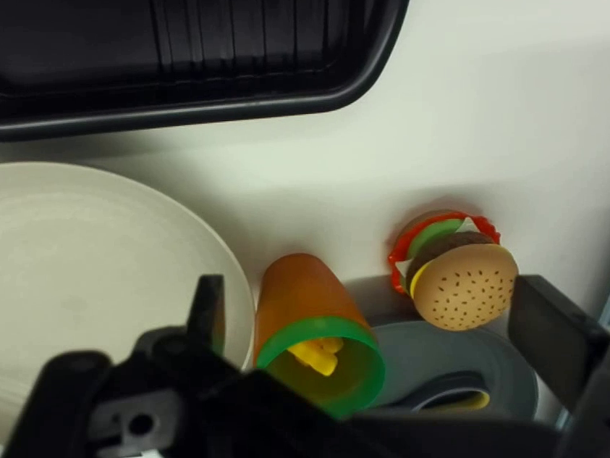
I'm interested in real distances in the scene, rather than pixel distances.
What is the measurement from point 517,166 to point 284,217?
15.9 cm

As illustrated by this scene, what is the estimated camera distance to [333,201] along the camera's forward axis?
1.171 feet

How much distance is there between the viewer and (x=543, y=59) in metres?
0.328

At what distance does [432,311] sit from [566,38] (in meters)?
0.181

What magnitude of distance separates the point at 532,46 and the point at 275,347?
0.230m

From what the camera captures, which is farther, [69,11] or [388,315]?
[388,315]

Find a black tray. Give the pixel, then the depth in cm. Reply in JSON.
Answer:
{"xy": [145, 100], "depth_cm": 28.1}

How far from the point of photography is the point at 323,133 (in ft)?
1.077

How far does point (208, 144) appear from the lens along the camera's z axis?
320 mm

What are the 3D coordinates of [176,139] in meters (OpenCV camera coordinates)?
(-0.078, -0.054, 0.314)

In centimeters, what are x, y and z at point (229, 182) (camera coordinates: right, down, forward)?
(-4.9, -2.9, 33.6)

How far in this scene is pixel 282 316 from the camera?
0.313 meters

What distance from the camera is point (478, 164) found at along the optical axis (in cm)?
36.1

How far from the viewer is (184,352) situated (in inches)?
4.41

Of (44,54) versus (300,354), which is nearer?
(44,54)

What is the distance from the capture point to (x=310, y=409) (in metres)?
0.090

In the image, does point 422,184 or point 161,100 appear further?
point 422,184

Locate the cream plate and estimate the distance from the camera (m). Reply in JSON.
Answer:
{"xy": [43, 266], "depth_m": 0.342}

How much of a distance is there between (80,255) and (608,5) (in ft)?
1.158
